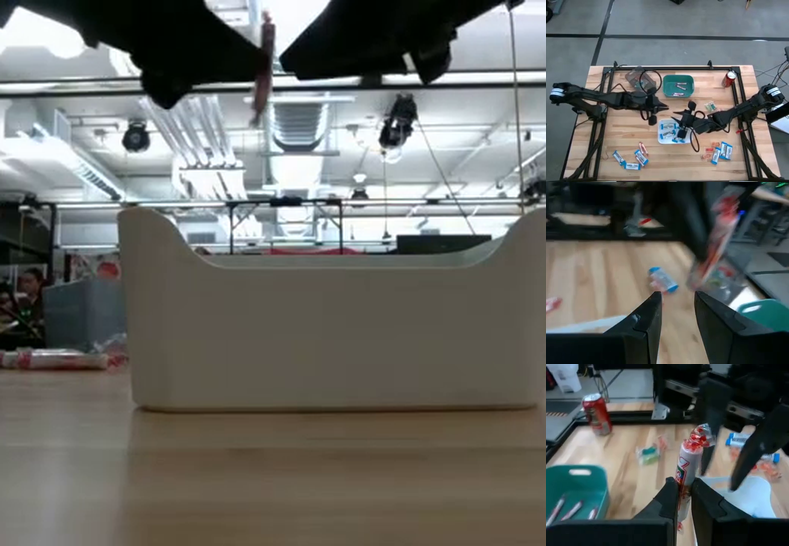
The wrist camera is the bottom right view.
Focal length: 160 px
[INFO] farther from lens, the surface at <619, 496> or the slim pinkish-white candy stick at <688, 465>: the surface at <619, 496>
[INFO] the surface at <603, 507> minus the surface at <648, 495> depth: -61 millimetres
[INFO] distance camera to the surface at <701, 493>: 82 millimetres
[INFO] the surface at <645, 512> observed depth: 62 millimetres
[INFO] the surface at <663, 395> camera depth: 189 millimetres
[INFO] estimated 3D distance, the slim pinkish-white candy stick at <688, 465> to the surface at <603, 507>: 267 millimetres
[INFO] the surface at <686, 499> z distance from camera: 107 millimetres
